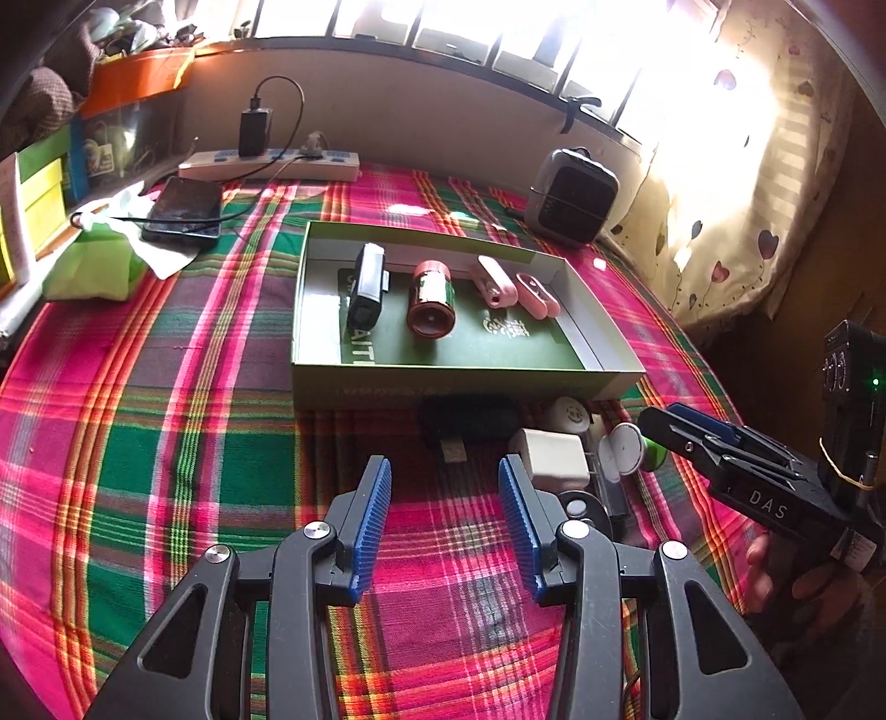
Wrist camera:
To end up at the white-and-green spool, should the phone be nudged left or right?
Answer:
right
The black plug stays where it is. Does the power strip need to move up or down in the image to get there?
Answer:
down
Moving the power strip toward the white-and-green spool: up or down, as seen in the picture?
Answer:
down
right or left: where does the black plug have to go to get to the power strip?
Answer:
left
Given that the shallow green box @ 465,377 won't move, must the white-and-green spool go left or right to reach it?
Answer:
left
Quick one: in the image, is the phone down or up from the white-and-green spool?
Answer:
up
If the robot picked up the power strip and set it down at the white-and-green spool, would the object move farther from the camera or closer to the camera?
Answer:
closer
